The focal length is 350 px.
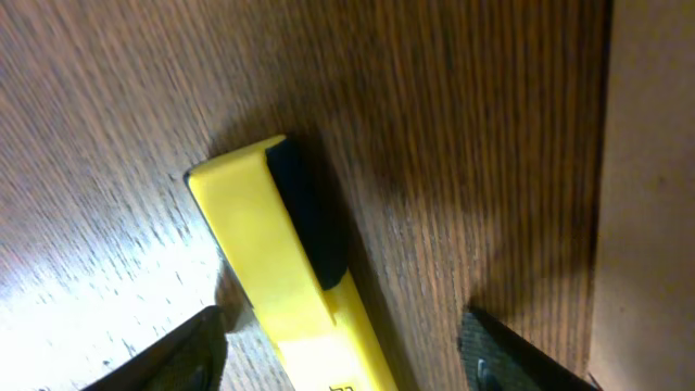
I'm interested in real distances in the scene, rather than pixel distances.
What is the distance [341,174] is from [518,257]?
0.162ft

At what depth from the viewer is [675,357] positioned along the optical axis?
0.221 ft

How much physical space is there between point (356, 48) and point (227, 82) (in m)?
0.028

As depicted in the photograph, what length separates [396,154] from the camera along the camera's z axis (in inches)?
3.10

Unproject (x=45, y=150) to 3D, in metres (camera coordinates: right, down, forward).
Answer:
(-0.068, -0.010, 0.080)

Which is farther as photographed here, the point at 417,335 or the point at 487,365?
the point at 417,335

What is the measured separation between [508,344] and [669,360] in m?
0.031

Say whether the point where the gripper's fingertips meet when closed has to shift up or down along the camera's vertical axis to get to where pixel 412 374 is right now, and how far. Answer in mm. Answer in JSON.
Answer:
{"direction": "down", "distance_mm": 19}

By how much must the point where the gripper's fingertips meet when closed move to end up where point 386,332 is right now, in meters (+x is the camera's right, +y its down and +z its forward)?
(0.012, 0.004, 0.003)

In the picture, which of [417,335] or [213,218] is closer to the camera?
[213,218]

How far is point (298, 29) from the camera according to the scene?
69mm

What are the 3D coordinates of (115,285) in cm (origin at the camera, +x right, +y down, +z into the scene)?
(-6.1, 2.4, 9.4)

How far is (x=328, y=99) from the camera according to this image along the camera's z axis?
74 millimetres

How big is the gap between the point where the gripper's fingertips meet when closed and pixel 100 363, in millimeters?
76

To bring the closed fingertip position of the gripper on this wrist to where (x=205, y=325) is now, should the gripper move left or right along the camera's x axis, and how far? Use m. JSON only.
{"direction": "left", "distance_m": 0.032}

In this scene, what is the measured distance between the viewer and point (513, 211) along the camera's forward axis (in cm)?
8.3

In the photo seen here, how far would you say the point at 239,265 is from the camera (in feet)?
0.232

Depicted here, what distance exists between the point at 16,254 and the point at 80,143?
39 mm

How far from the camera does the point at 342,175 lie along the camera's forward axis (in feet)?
0.265

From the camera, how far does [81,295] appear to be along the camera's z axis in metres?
0.096

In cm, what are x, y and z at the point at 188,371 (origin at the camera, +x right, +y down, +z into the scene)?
(-3.3, 3.7, 7.4)

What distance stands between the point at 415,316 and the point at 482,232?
0.030 metres

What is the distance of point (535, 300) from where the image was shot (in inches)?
3.66

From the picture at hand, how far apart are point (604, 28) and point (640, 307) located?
0.058 meters
